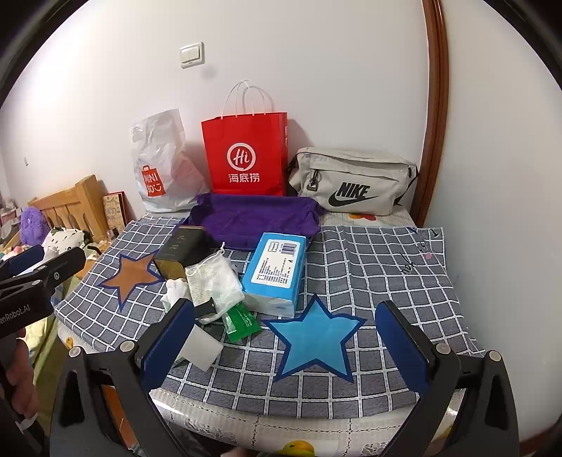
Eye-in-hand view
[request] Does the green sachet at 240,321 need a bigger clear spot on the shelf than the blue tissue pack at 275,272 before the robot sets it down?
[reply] no
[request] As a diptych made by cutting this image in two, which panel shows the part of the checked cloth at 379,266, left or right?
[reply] right
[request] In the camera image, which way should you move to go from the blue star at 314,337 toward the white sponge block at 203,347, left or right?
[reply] left
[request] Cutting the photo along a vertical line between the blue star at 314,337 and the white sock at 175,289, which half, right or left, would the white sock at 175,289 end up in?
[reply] left
